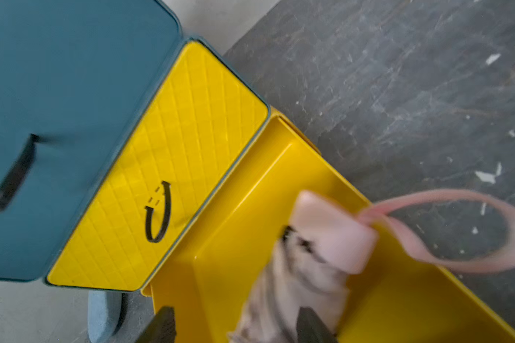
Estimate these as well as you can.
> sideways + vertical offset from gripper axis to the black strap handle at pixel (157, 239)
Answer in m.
left: 0.062, then down: 0.025
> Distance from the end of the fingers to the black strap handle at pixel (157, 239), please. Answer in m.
0.100
